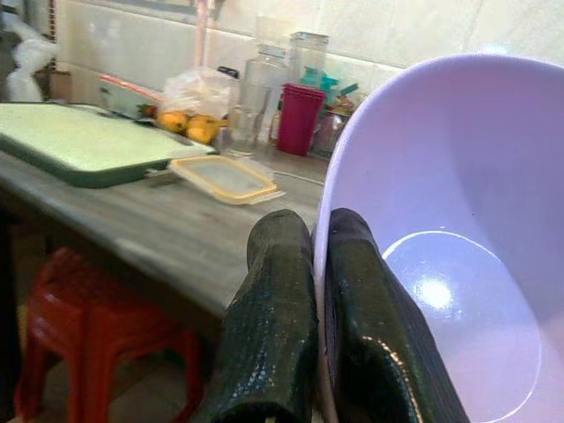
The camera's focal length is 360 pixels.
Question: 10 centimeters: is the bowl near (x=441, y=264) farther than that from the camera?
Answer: Yes

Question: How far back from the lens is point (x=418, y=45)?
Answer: The camera is 79.6 centimeters from point (x=418, y=45).

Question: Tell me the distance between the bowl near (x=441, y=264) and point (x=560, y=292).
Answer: Best guess: 4.4 centimeters.

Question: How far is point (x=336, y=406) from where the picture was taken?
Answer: I'd estimate 6.4 centimeters.

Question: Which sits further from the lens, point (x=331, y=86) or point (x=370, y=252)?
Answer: Point (x=331, y=86) lies farther out.

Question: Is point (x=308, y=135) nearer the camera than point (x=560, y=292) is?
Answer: No

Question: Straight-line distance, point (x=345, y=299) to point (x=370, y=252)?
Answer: Somewhere around 1.3 centimeters.

